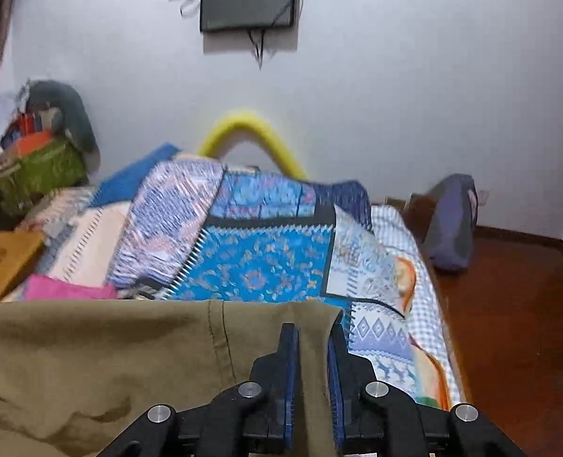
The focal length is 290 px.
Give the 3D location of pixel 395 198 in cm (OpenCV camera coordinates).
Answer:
(59.0, -16.6, 143.5)

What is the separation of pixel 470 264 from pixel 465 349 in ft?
1.79

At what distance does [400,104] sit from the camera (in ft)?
3.82

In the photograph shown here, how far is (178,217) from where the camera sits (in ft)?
1.73

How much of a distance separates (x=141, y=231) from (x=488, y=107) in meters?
1.51

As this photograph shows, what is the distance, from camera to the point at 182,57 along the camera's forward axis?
3.780 feet

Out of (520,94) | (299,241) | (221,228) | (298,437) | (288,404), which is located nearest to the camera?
(288,404)

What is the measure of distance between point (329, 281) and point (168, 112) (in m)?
1.30

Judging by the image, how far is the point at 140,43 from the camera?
1108 mm

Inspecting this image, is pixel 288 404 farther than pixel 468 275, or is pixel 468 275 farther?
pixel 468 275

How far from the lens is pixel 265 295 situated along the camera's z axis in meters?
0.37

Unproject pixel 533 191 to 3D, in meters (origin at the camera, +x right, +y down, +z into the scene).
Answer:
(1.489, -0.282, 1.250)

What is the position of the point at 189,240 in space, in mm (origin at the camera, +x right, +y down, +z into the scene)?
(-163, 18, 495)

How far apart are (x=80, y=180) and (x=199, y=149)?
2.689ft

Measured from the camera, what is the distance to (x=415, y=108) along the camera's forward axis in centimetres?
116.1

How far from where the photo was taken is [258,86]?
3.970 feet

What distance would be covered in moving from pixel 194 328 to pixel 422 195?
76.2 cm

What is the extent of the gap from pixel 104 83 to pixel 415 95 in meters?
1.56

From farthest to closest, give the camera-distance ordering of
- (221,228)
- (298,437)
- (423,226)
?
(423,226) → (221,228) → (298,437)

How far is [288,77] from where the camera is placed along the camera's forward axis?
117.6 centimetres

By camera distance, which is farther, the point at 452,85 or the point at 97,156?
the point at 97,156

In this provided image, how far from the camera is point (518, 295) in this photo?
1.07 m

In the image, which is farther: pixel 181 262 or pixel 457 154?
pixel 457 154
